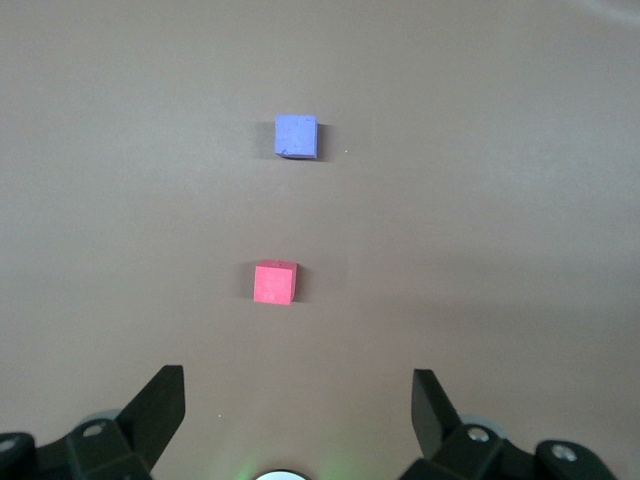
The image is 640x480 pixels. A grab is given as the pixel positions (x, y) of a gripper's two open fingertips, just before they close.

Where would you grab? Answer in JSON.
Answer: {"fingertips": [[272, 138], [324, 139]]}

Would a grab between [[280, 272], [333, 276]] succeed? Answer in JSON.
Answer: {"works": false, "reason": "finger_hits_object"}

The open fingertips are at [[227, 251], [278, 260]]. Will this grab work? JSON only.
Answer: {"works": false, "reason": "finger_hits_object"}

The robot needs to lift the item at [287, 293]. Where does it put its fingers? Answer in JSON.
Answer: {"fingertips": [[252, 279], [300, 282]]}

